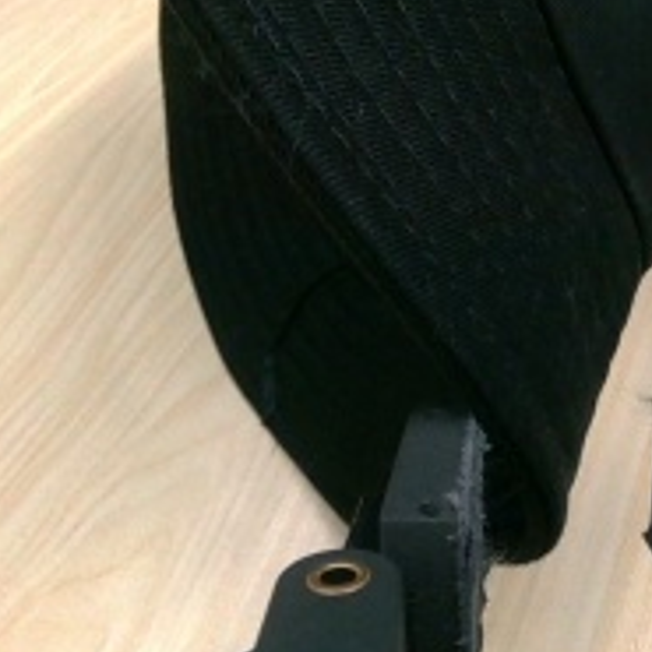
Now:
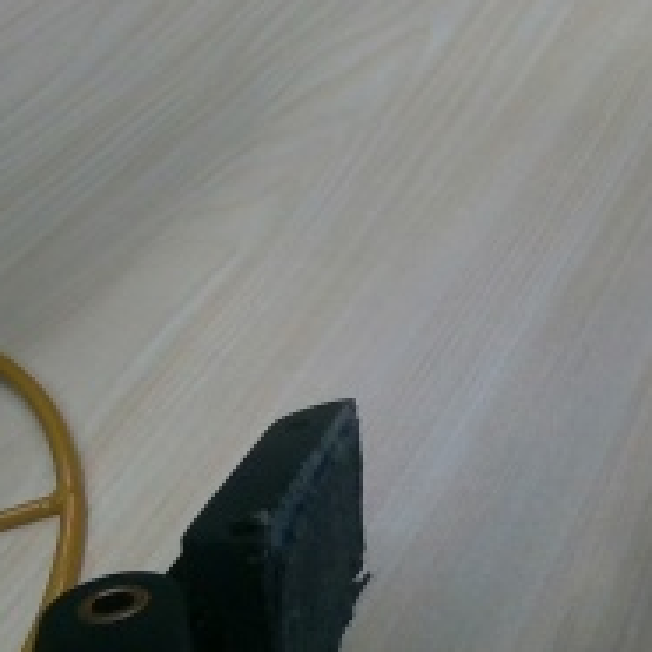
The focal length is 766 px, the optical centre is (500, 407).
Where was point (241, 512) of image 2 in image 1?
on the gripper
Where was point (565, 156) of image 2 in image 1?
hidden
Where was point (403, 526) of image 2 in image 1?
out of view
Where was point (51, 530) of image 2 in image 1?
out of view
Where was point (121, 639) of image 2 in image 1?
on the gripper
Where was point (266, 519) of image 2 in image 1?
on the gripper
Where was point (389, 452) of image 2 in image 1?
out of view
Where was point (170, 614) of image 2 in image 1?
on the gripper
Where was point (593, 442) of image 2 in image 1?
out of view
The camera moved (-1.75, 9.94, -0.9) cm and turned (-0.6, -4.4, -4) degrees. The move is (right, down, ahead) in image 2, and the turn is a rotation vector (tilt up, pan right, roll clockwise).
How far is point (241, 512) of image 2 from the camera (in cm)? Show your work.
Same point in image 1: it moves with the camera, so can't triangulate
Depth by eye ~ 7.4 cm
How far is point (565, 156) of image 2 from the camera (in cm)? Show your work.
Same point in image 1: hidden, so can't triangulate
Depth by eye ~ 24.0 cm
